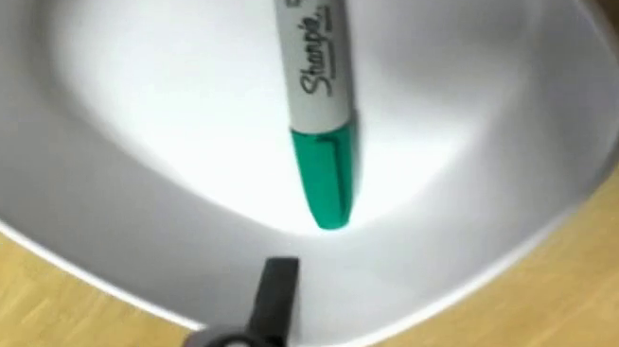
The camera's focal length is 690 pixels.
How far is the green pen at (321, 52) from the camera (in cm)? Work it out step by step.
Real span ≈ 2.3 cm
Edges: (282, 57), (348, 49)
Span in the image = √((348 − 282)² + (57 − 49)²) = 66 px
Depth = focal length × real span / span in the image = 690 × 2.3 / 66 = 24.0 cm
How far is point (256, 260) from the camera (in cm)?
28.3
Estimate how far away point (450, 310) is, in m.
0.344
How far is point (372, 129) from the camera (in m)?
0.262
